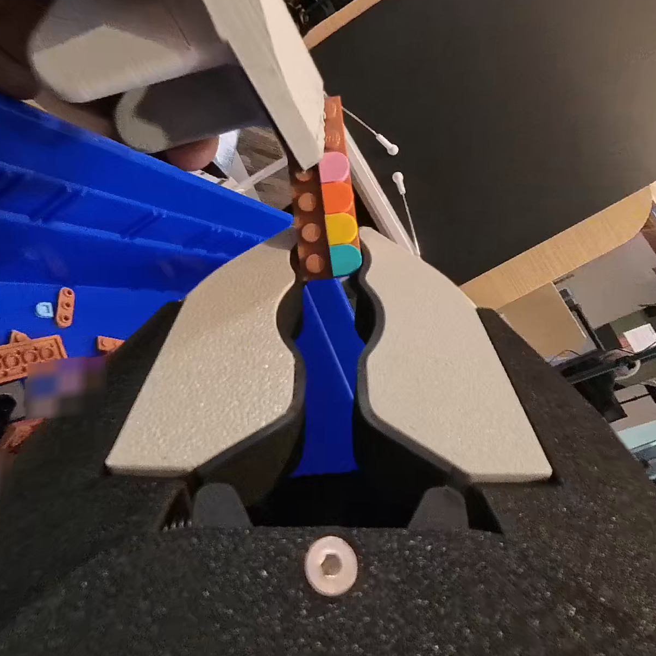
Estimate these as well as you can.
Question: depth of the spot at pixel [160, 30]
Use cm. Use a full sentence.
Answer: From the viewpoint of this photo, the spot at pixel [160, 30] is 9.0 centimetres away.

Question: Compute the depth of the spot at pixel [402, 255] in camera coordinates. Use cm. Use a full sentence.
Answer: The spot at pixel [402, 255] appears at a camera distance of 11.2 centimetres.

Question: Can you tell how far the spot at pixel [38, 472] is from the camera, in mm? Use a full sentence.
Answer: The camera sees the spot at pixel [38, 472] at a depth of 67 millimetres.

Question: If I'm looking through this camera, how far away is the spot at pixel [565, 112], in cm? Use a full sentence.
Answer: The spot at pixel [565, 112] appears at a camera distance of 38.5 centimetres.

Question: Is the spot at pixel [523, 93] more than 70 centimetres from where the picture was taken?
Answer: No

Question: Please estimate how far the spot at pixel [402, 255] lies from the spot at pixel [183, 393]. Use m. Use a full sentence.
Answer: The 3D distance between the spot at pixel [402, 255] and the spot at pixel [183, 393] comes to 0.064 metres.

